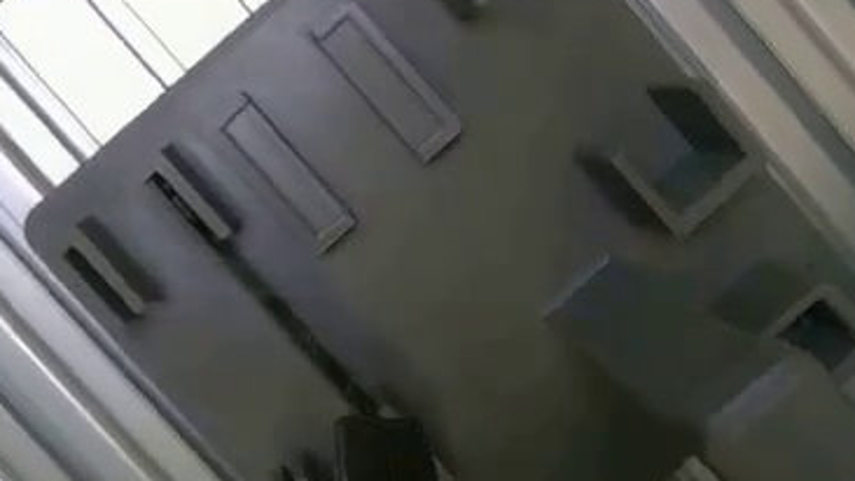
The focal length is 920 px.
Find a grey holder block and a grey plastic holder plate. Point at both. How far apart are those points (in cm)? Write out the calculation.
Grey holder block: at (676, 197), depth: about 29.3 cm
Grey plastic holder plate: at (353, 215), depth: about 31.2 cm
Difference in the image plane: about 10.2 cm
Depth difference = 31.2 - 29.3 = 1.9 cm
Distance = sqrt(difference in the image plane^2 + depth difference^2) = sqrt(10.2^2 + 1.9^2) = 10.4 cm
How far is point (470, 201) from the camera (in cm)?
31.3
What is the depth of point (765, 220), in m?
0.315
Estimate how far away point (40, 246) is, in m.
0.317
